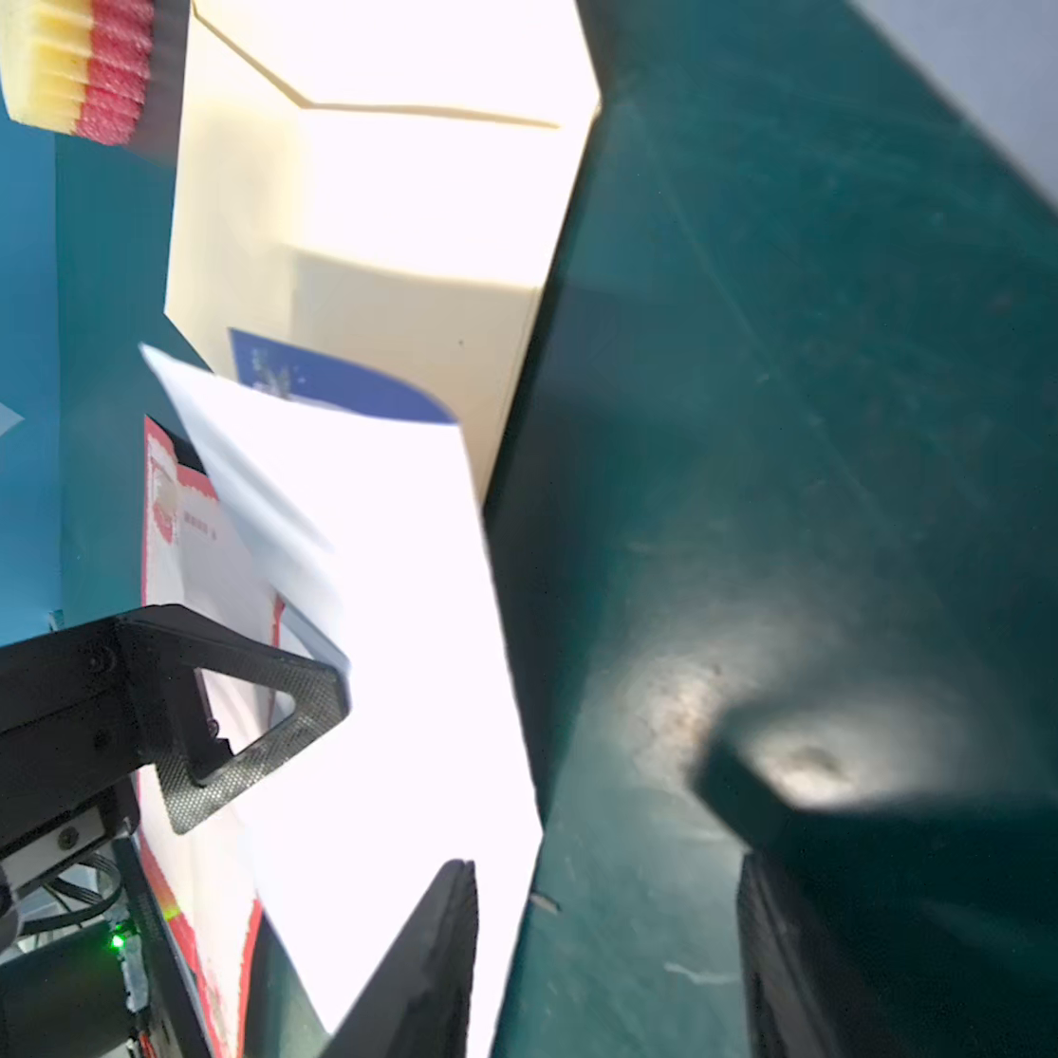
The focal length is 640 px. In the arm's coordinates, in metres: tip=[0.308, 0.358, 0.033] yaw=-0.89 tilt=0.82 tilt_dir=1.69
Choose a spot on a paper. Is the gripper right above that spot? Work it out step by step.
Paper: pixel (406, 792)
Where the gripper would land: (675, 842)
Gap right in the picture ≈ -0.083 m
Gap up in the picture ≈ -0.017 m, ignoring height (the point only appears above the landing spot because of the viewpoint)
Picture right, in the arm's axes = (cos(yaw), sin(yaw)) = (cos(-0.89), sin(-0.89)) = (0.629, -0.777)
Picture up, in the arm's axes = (-sin(yaw), cos(yaw)) = (0.777, 0.629)
Move = gap right * picture right + gap up * picture up = -0.083 * (0.629, -0.777) + (-0.017) * (0.777, 0.629) = (-0.065, 0.054) m
Goal = tip + move = (0.308, 0.358) + (-0.065, 0.054) = (0.243, 0.412) m
Length of the move = sqrt((-0.065)^2 + 0.054^2) = 0.085 m
Lined up (within 0.02 m)? 0.085 >= 0.02, so no
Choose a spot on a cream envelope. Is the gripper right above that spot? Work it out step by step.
Cream envelope: pixel (380, 124)
Where the gripper would land: (675, 842)
Gap right in the picture ≈ -0.078 m
Gap up in the picture ≈ 0.137 m
Picture right, in the arm's axes = (cos(yaw), sin(yaw)) = (cos(-0.89), sin(-0.89)) = (0.629, -0.777)
Picture up, in the arm's axes = (-sin(yaw), cos(yaw)) = (0.777, 0.629)
Move = gap right * picture right + gap up * picture up = -0.078 * (0.629, -0.777) + 0.137 * (0.777, 0.629) = (0.057, 0.147) m
Goal = tip + move = (0.308, 0.358) + (0.057, 0.147) = (0.365, 0.505) m
Length of the move = sqrt(0.057^2 + 0.147^2) = 0.158 m
Lined up (within 0.02 m)? 0.158 >= 0.02, so no
